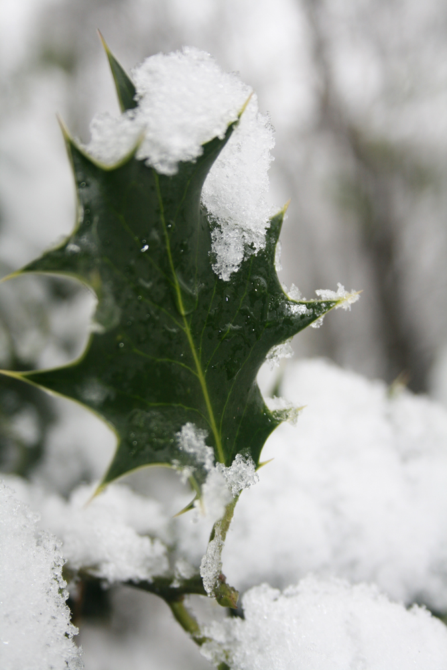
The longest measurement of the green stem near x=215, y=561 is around 0.6 in.
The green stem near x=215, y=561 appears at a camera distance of 2.6 in.
